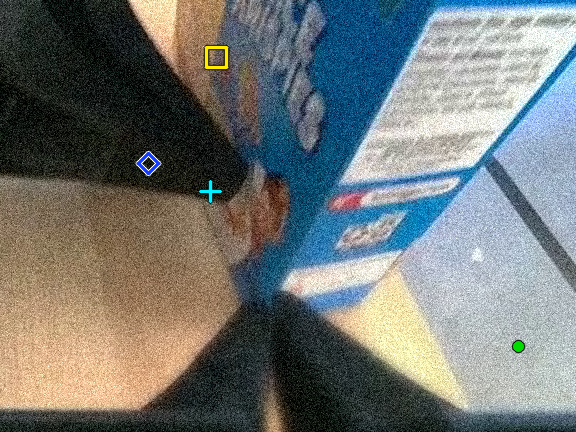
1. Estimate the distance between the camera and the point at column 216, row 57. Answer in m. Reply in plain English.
That's 0.16 m.
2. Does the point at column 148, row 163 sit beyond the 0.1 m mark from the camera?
yes
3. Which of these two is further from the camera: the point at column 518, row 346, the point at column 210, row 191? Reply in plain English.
It's the point at column 518, row 346.
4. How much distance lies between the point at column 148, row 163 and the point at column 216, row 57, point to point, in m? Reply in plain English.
It's about 0.04 m.
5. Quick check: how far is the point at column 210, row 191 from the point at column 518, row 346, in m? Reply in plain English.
Approximately 1.55 m.
